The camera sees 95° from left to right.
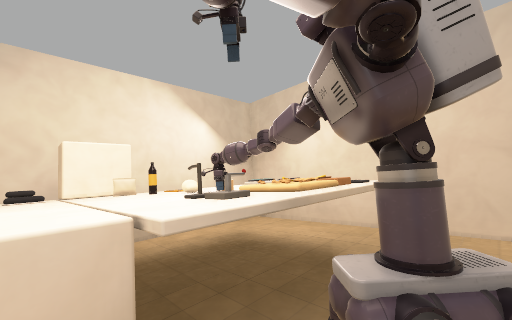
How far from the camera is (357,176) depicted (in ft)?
12.283

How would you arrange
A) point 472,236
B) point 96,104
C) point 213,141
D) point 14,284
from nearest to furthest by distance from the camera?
1. point 14,284
2. point 472,236
3. point 96,104
4. point 213,141

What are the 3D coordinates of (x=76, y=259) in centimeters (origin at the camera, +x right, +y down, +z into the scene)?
(-47.7, 26.5, 63.1)

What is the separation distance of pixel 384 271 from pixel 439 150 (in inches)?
125.08

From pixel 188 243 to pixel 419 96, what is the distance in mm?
3333

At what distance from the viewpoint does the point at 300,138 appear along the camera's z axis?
107.5 cm

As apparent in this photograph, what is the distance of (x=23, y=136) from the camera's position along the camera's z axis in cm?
282.2

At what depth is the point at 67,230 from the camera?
624 millimetres

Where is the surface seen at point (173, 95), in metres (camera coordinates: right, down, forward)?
(-1.470, -1.149, 4.226)

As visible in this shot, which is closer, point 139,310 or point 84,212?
point 84,212

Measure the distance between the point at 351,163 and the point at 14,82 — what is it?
4.617 meters

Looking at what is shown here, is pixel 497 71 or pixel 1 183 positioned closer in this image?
pixel 497 71

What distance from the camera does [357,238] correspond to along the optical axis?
3040 mm

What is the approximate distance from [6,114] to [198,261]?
2789 mm

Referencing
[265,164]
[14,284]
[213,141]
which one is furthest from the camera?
[265,164]

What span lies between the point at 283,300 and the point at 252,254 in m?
1.056

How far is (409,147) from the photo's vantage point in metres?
0.583

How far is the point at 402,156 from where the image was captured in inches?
23.92

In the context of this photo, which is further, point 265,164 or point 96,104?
point 265,164

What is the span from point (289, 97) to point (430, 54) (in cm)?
429.2

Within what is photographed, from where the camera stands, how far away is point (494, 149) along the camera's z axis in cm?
266.3

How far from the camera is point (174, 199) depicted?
55.92 inches

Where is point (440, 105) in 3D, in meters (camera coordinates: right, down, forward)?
(0.444, -0.131, 0.571)
